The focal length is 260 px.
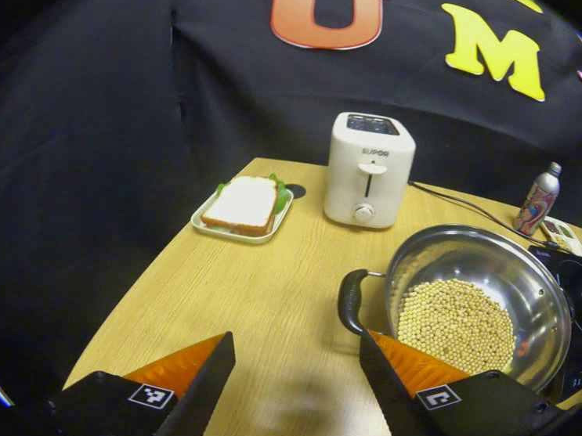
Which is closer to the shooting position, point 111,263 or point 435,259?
point 435,259

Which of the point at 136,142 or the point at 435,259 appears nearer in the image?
the point at 435,259

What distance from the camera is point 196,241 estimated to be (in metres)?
0.330

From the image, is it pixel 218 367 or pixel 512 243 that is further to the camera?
pixel 512 243

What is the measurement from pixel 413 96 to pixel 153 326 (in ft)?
2.187

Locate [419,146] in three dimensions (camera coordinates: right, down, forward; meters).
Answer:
(0.308, -0.202, 0.530)

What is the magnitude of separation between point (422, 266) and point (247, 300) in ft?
0.677

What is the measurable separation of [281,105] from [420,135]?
0.342 meters

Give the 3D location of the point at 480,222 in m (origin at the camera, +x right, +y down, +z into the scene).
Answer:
(0.370, 0.004, 0.389)

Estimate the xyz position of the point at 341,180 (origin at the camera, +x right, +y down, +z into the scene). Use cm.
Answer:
(6.8, -5.9, 33.6)

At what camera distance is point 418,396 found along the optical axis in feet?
0.194

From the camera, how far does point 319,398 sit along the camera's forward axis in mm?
166

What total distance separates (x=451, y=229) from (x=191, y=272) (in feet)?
1.062

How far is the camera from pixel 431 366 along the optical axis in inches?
3.28

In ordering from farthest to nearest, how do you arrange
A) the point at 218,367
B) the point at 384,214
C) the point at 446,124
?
the point at 446,124
the point at 384,214
the point at 218,367

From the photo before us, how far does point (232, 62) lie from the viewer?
0.488 metres

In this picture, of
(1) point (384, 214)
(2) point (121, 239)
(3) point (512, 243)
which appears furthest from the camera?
(2) point (121, 239)

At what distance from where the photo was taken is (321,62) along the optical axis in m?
0.463

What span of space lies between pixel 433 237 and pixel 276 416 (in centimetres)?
26.7

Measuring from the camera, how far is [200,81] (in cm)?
52.7

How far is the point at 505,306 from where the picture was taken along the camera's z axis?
0.221 meters

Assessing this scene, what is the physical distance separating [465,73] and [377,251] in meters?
0.527

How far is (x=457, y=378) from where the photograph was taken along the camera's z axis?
0.068 meters
